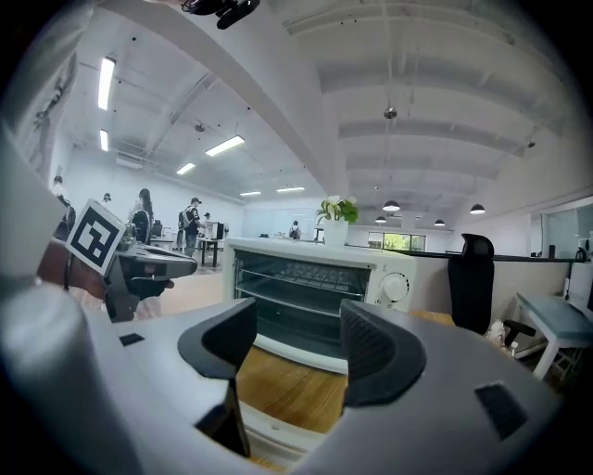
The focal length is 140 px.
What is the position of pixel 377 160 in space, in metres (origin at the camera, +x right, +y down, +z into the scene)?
(2.341, -2.164, 3.531)

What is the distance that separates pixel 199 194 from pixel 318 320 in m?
6.546

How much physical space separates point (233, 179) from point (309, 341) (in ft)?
21.893

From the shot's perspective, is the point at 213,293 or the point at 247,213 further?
the point at 247,213

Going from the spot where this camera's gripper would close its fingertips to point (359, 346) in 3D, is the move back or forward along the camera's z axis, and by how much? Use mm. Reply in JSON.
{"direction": "back", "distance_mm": 44}

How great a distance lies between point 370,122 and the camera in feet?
7.718

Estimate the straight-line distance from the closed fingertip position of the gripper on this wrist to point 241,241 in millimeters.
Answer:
245

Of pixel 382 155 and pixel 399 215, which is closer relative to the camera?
pixel 382 155

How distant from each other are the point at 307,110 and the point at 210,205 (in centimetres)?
539.1

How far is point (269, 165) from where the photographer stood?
15.528 ft

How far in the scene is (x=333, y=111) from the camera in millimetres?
2242

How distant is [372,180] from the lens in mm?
4556

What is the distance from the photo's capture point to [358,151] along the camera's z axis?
3.335 meters

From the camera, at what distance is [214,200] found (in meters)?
5.419

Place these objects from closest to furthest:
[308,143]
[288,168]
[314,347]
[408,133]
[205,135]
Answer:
[314,347] < [308,143] < [408,133] < [205,135] < [288,168]

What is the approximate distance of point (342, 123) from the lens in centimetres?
255.5

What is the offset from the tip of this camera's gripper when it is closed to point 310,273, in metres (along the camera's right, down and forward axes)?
(0.053, 0.085, 0.382)

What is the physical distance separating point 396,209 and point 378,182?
65.84 inches

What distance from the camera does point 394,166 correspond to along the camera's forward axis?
3.570m

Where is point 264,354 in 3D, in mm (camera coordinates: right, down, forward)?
(-82, 293, 275)

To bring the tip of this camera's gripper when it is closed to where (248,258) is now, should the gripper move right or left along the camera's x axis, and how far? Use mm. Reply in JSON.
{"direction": "left", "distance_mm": 132}

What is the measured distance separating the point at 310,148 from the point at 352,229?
446.5cm

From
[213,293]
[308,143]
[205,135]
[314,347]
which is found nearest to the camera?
[314,347]

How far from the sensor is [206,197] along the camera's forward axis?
5.169m

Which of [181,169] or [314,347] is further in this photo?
[181,169]

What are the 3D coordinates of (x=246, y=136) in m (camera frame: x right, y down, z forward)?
(-1.371, -2.572, 3.135)

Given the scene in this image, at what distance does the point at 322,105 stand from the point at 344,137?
1.023m
